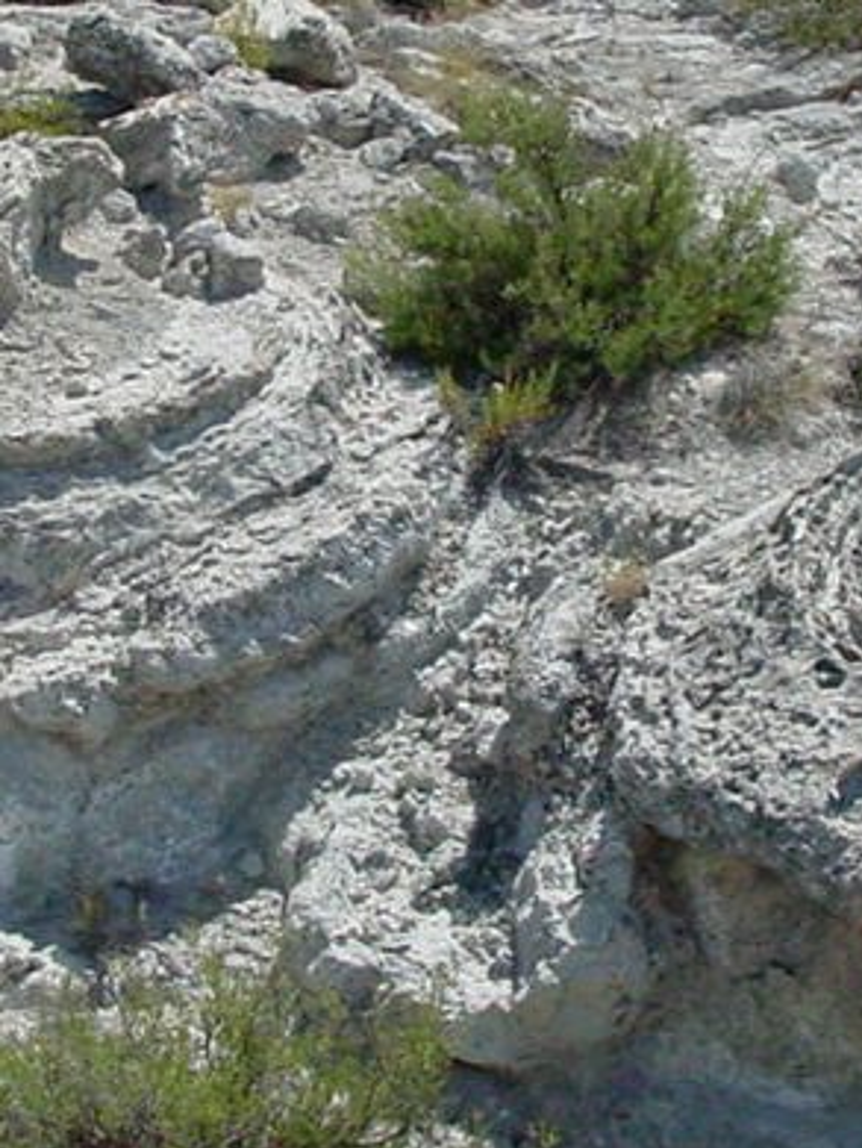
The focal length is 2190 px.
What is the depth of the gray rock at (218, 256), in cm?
714.8
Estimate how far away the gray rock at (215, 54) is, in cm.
894.5
